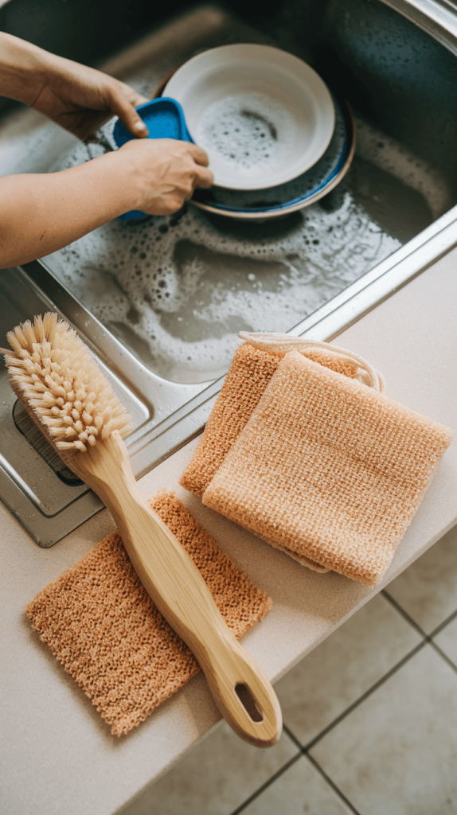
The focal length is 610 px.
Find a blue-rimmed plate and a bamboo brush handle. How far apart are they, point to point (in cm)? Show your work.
Blue-rimmed plate: at (292, 188), depth ~ 65.7 cm
Bamboo brush handle: at (183, 595), depth ~ 42.5 cm
Offset across the image ~ 38.0 cm
Depth offset = 65.7 - 42.5 = 23.2 cm
Straight-line distance = sqrt(offset across the image**2 + depth offset**2) = sqrt(38.0**2 + 23.2**2) = 44.5 cm
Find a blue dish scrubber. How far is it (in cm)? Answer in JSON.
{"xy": [158, 127], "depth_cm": 60.5}
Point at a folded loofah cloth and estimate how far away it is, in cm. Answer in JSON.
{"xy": [316, 460], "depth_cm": 44.0}
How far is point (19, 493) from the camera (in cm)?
48.1
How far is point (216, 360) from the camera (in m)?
0.624
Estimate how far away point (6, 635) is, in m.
0.443
